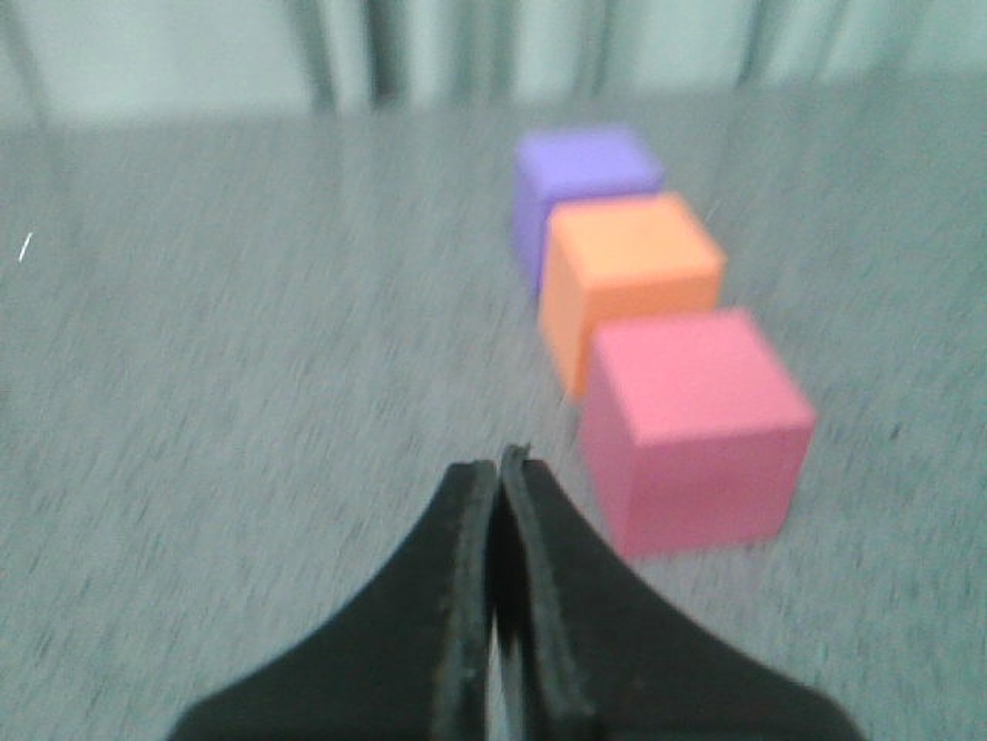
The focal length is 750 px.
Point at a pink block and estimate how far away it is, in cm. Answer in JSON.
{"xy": [697, 423], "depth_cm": 24.2}
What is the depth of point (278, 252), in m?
0.436
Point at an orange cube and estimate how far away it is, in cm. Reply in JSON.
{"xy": [625, 258], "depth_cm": 31.4}
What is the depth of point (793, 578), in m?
0.262
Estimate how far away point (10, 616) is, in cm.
25.0
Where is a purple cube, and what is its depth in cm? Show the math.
Pixel: (577, 162)
Edge pixels: (514, 230), (630, 131)
Apparent size = √((630 - 514)² + (230 - 131)²) = 153 px
Real size ≈ 8.3 cm
Distance from the camera = focal length × real size / apparent size = 750 × 8.3 / 153 = 40.7 cm
